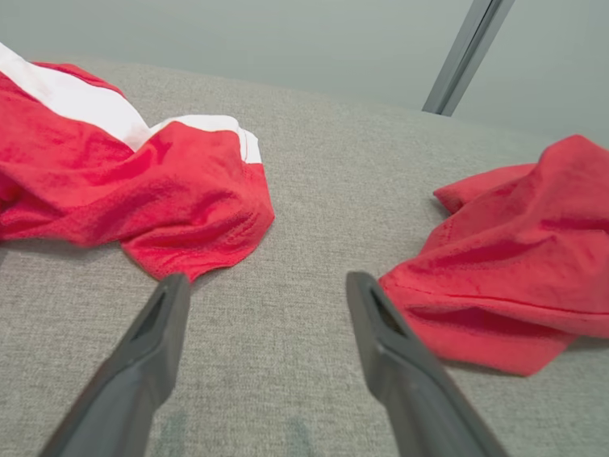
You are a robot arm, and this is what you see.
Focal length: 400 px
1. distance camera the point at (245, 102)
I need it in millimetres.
Estimated at 348 millimetres.
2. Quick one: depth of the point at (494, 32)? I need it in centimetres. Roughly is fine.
Roughly 67 centimetres from the viewpoint.
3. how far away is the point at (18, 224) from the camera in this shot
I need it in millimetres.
Roughly 171 millimetres.
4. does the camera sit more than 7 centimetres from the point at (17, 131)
yep
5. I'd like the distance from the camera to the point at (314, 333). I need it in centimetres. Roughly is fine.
It's about 18 centimetres away.
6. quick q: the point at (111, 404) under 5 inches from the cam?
yep
